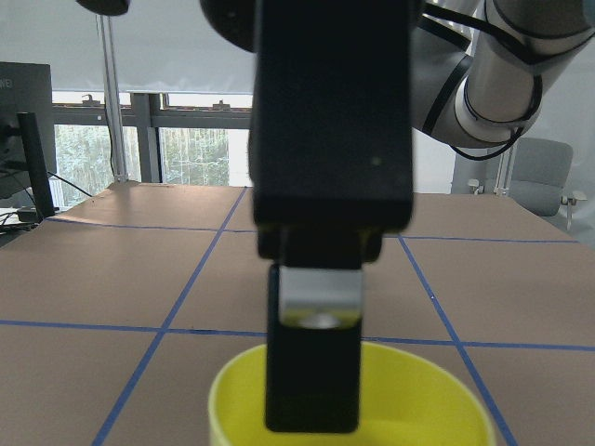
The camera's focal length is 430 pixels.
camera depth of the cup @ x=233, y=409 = 193 mm
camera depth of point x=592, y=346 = 593 mm
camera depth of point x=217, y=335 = 583 mm
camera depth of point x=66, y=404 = 453 mm
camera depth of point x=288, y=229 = 104 mm
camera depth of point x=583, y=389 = 506 mm
